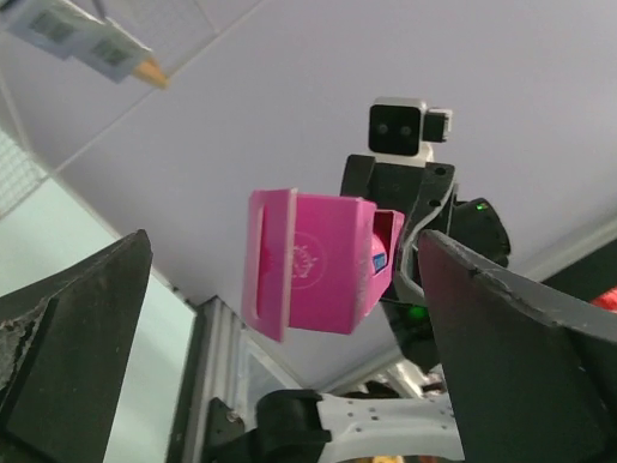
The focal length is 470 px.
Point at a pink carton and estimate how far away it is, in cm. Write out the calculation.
Position in the image: (320, 251)
Endpoints: (317, 330), (327, 196)
Size in pixels = √((327 - 317)² + (330 - 196)²) = 134 px
Real size ≈ 3.5 cm
Depth = focal length × real size / size in pixels = 470 × 3.5 / 134 = 12.3 cm
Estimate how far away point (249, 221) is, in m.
0.135
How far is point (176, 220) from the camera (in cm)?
75.6
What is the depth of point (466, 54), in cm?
68.2
